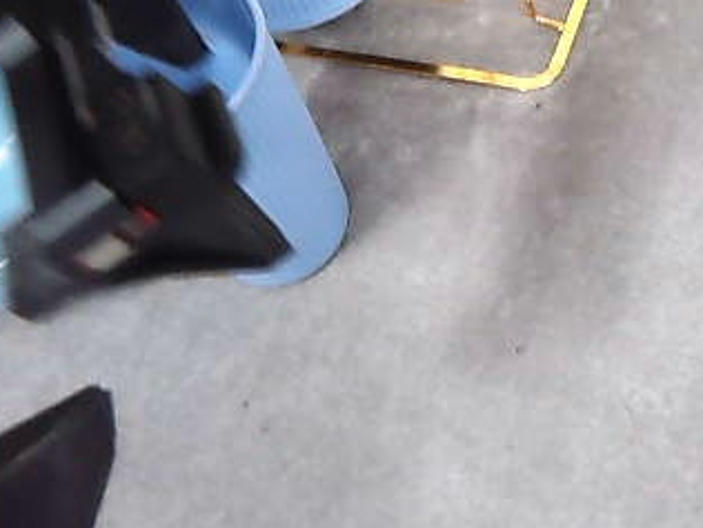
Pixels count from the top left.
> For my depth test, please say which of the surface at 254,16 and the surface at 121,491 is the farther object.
surface at 121,491
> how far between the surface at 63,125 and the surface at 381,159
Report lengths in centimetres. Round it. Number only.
19
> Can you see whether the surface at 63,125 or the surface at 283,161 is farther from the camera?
surface at 283,161
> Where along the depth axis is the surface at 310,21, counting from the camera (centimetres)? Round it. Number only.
40
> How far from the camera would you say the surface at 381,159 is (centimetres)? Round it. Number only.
41
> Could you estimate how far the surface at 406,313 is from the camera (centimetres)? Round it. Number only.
38
